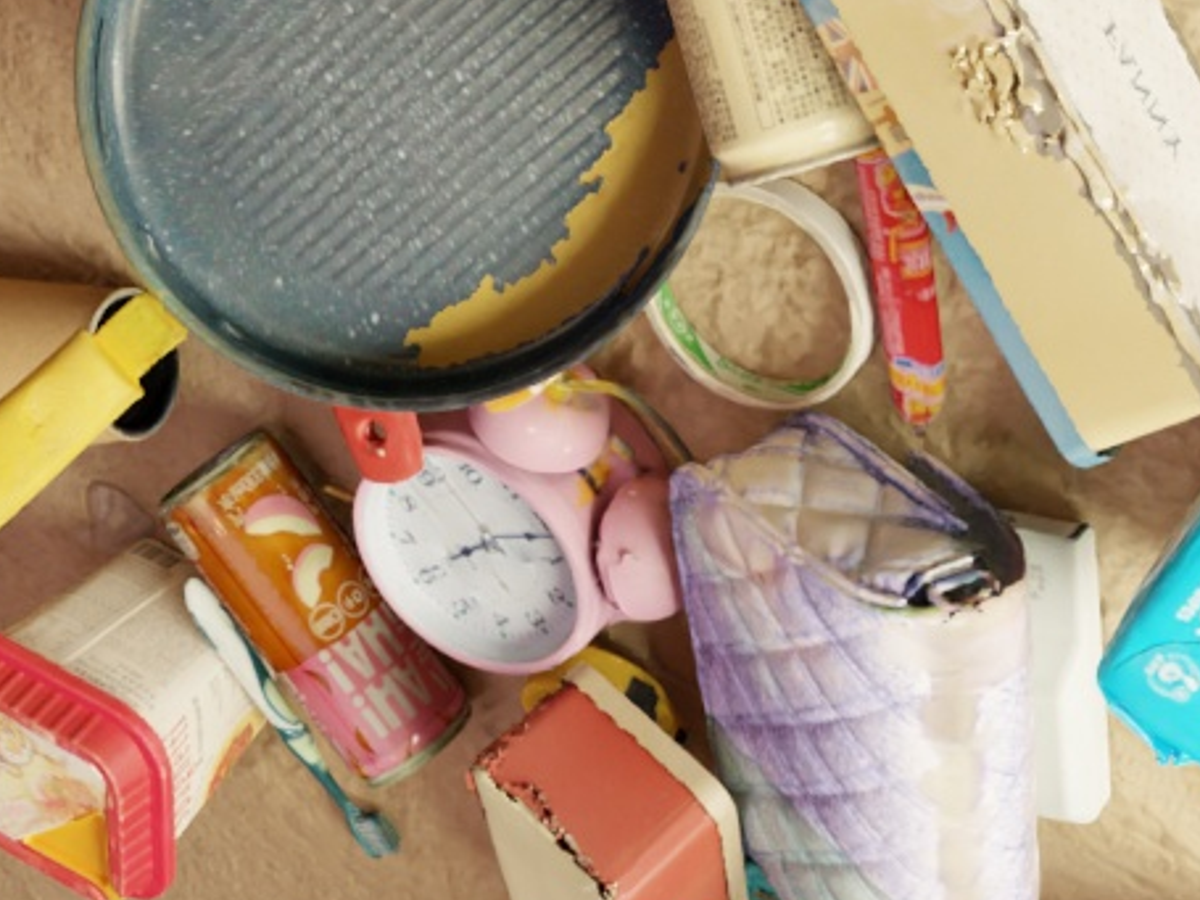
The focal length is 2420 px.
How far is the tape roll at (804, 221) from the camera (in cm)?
80.3
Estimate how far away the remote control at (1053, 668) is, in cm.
82.4
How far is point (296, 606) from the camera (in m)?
0.960
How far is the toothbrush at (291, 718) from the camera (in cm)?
103.9
